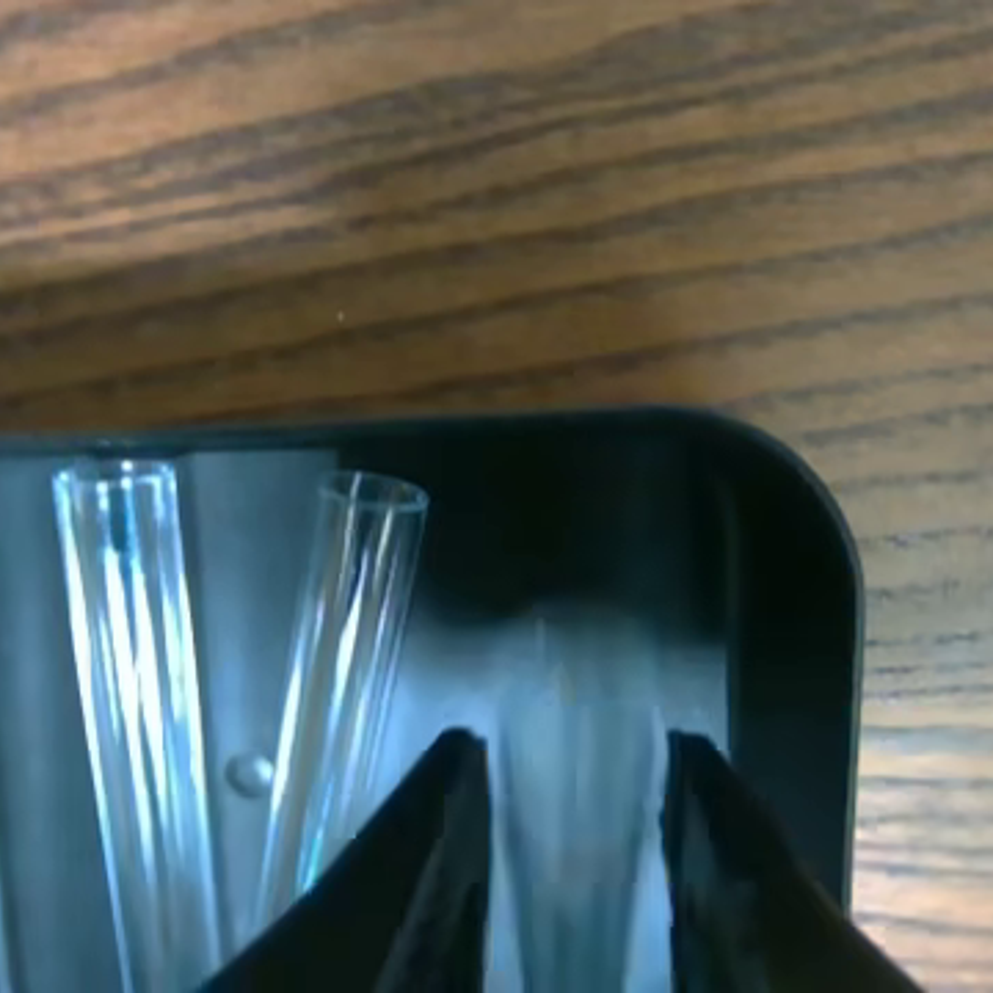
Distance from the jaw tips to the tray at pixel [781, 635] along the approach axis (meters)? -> 0.04 m ahead.
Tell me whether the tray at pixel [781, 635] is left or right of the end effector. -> Right, I think.
